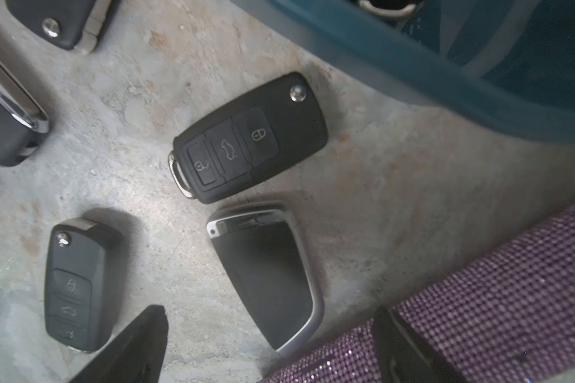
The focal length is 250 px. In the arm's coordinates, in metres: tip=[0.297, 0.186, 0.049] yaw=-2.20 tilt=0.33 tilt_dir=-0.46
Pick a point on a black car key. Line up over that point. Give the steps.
Black car key: at (266, 130)
Spot straight below the gripper: (272, 276)
Gap right in the picture ≈ -0.002 m
Gap up in the picture ≈ 0.064 m
Picture right, in the arm's axes = (cos(yaw), sin(yaw)) = (cos(-2.20), sin(-2.20)) = (-0.589, -0.808)
Picture up, in the arm's axes = (-sin(yaw), cos(yaw)) = (0.808, -0.589)
Move = gap right × picture right + gap up × picture up = -0.002 × (-0.589, -0.808) + 0.064 × (0.808, -0.589) = (0.053, -0.036) m
Goal = tip + move = (0.297, 0.186) + (0.053, -0.036) = (0.350, 0.150) m
Distance to move = √(0.053² + (-0.036)²) = 0.064 m
Lined up already (within 0.02 m)? 0.064 ≥ 0.02, so no
